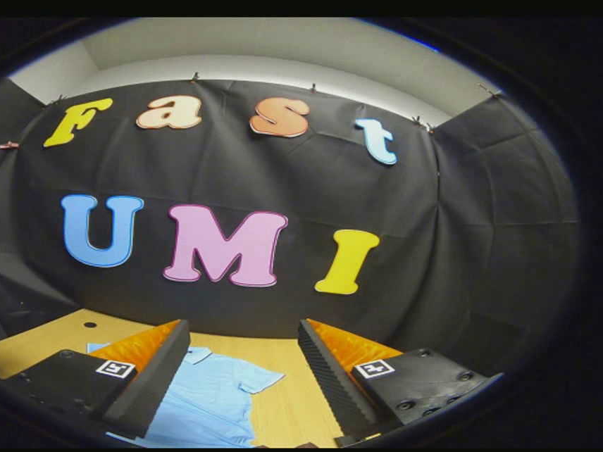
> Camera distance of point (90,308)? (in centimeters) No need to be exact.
51 cm
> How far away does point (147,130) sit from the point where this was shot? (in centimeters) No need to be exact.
61 cm
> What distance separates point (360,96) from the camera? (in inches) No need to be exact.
41 in
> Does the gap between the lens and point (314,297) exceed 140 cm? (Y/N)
N
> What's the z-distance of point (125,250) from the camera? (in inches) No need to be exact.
22 in
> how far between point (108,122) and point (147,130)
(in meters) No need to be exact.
0.17 m
